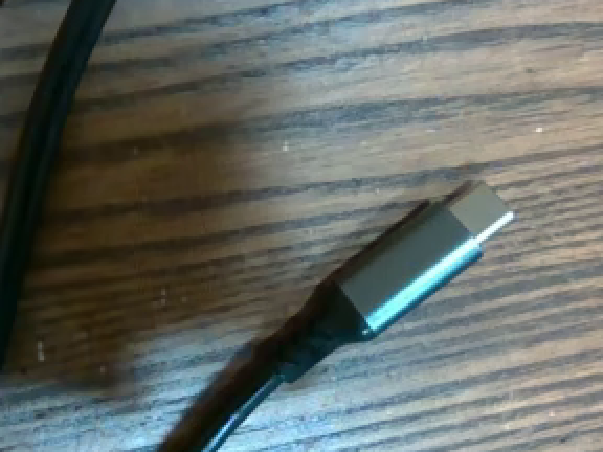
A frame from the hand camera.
- object width the small silver connector at (428, 247) (millimeters): 11
- the small silver connector at (428, 247) longest dimension (millimeters): 29
